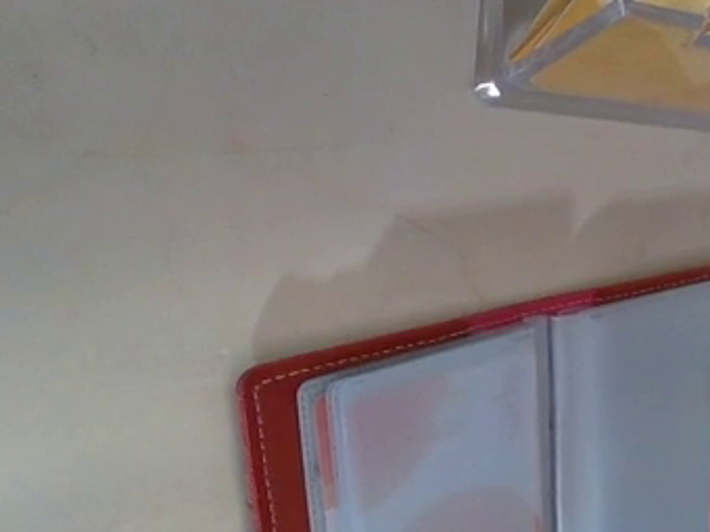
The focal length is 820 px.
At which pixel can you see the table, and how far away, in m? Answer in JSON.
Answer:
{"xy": [53, 122], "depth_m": 0.155}

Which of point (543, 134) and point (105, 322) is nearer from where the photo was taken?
point (105, 322)

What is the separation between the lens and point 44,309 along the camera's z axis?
6.28 inches

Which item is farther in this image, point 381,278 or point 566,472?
point 566,472

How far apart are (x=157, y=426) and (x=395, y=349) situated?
0.181 feet

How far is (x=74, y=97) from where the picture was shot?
6.14 inches

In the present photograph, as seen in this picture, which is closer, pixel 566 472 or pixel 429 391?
pixel 429 391

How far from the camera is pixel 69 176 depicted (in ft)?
0.517

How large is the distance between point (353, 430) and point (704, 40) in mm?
122

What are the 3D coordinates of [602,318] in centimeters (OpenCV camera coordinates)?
(6.6, 1.4, 21.2)

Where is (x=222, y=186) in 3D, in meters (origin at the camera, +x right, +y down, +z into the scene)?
(-0.026, -0.016, 0.170)

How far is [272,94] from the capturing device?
0.172 m

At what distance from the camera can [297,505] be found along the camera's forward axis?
0.596 feet

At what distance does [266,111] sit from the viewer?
0.172 m

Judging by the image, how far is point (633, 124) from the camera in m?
0.216

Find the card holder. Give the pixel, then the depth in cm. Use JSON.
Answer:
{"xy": [512, 437], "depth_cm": 20.3}

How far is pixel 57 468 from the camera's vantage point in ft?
0.541

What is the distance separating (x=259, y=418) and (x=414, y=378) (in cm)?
3.6

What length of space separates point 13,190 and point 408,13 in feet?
0.289
